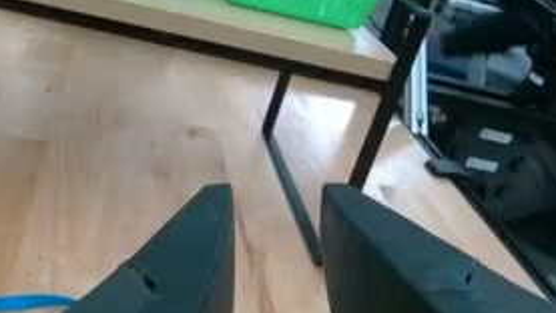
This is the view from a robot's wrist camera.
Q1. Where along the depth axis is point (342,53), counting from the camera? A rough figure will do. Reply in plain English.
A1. Somewhere near 38 centimeters.

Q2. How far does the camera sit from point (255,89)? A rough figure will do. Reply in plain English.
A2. 69 centimeters, roughly.

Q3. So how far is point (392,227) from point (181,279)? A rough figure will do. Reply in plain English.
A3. Around 3 centimeters.

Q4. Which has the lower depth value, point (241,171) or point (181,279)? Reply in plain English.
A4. Pretty sure it's point (181,279).

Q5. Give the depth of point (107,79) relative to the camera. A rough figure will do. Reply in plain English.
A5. 59 centimeters or so.

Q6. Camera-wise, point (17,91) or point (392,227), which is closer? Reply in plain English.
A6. Point (392,227) is nearer.

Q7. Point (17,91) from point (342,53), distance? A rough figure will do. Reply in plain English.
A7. It's about 29 centimeters.

